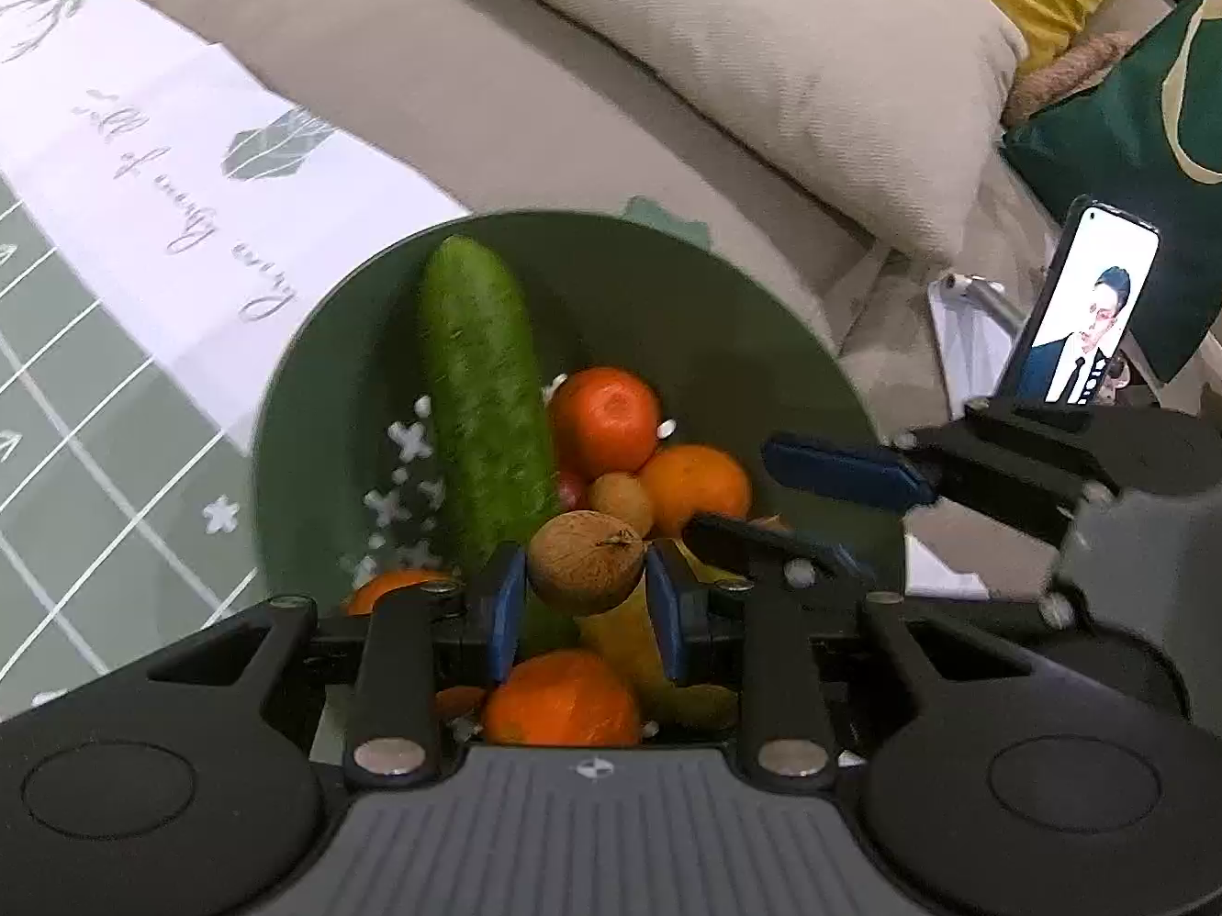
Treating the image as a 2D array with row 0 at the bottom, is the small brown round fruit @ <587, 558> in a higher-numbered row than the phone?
no
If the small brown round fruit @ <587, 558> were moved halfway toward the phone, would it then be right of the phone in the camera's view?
no
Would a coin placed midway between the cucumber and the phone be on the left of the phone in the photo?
yes
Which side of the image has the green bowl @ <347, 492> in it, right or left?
left
